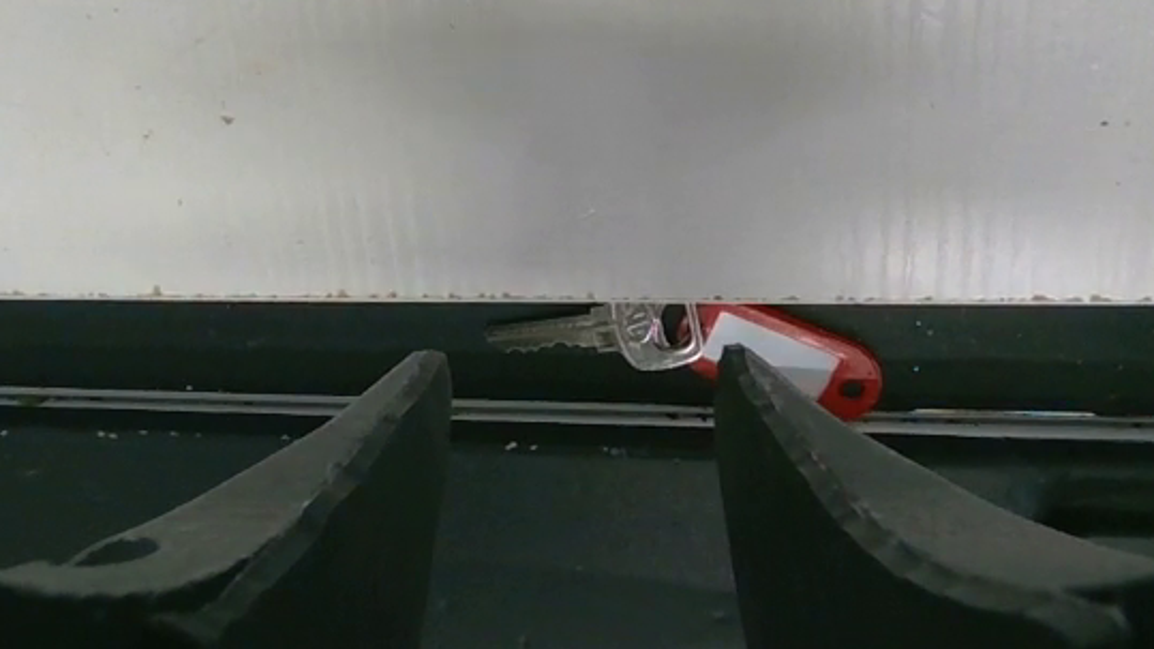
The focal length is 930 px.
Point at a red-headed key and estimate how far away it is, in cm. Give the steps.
Pixel: (823, 363)
Edge pixels: (702, 331), (880, 385)
Span in pixels = sqrt((880 - 702)^2 + (385 - 331)^2) = 186 px
Physical span ≈ 4.0 cm
Distance = focal length * physical span / span in pixels = 930 * 4.0 / 186 = 20.0 cm
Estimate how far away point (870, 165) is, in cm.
17.5
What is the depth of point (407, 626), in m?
0.11
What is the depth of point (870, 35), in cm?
16.6
